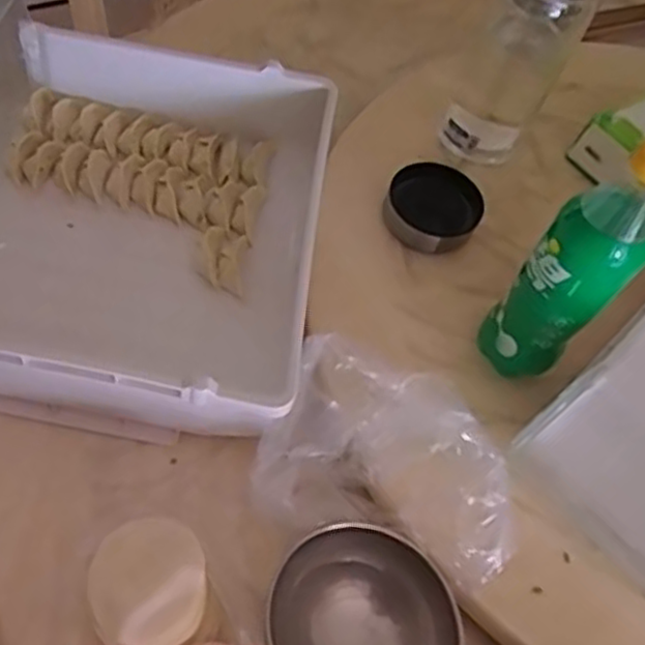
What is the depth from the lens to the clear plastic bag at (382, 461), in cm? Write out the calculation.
Opposite edges: (261, 436), (513, 542)
Physical size parallel to the image plane ≈ 19.6 cm
Size in the image = √((513 − 261)² + (542 − 436)²) = 273 px
Focal length ≈ 730 px
Depth = focal length × physical size / size in the image = 730 × 19.6 / 273 = 52.4 cm
